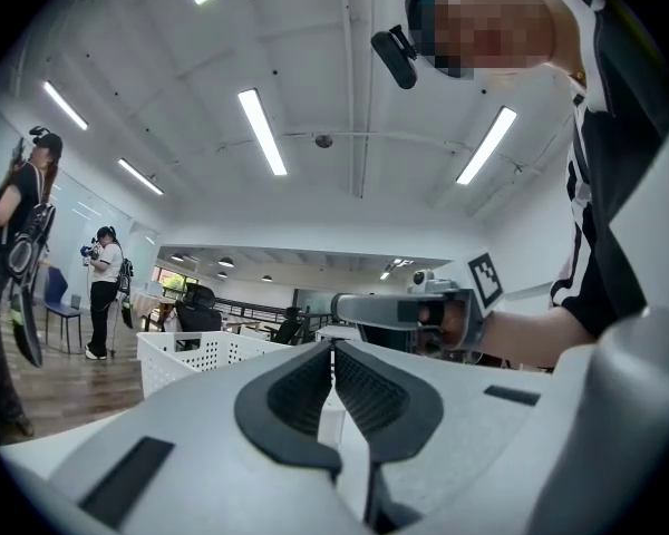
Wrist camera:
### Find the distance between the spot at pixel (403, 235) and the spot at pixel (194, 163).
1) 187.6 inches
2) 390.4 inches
1) 187.6 inches

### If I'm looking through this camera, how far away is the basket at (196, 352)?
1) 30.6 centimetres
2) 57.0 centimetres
1) 30.6 centimetres

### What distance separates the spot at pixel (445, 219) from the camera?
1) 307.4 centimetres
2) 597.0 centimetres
1) 307.4 centimetres

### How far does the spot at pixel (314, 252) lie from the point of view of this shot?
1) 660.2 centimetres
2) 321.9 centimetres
2) 321.9 centimetres

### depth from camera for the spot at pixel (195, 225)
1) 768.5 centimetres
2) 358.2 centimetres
2) 358.2 centimetres

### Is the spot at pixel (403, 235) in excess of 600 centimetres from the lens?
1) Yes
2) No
2) No

